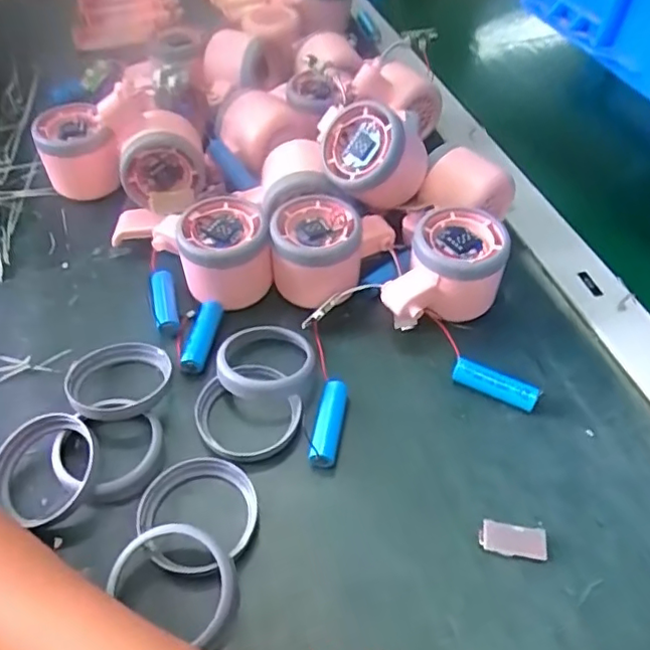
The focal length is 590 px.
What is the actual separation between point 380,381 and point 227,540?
0.417 feet

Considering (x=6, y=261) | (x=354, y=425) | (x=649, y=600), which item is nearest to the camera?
(x=649, y=600)

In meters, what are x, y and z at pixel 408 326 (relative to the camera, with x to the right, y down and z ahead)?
(0.053, 0.001, 0.381)

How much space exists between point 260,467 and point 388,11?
698mm

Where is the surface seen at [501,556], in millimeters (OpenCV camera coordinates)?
(86, 113, 289)

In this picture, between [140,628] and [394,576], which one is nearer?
[140,628]

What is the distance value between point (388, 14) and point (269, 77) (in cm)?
32.5

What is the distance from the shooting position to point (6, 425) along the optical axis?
342 millimetres

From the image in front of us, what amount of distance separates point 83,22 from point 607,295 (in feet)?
2.130

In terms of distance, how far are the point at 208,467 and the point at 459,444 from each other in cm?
13.8

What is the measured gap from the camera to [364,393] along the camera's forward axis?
0.350 m

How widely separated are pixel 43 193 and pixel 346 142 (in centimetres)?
25.2

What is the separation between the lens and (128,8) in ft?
2.302

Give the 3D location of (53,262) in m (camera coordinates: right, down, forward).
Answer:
(-0.193, -0.045, 0.422)

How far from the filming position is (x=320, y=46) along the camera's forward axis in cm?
54.6

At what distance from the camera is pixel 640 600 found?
27.8 cm

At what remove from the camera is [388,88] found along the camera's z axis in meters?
0.478

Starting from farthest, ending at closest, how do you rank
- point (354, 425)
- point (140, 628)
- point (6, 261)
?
point (6, 261) → point (354, 425) → point (140, 628)

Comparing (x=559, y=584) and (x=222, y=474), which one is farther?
(x=222, y=474)

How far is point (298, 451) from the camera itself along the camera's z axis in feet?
1.076

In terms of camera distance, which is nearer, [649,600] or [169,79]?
[649,600]

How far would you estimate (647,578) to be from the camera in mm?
284

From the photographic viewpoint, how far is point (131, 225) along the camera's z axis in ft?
1.365
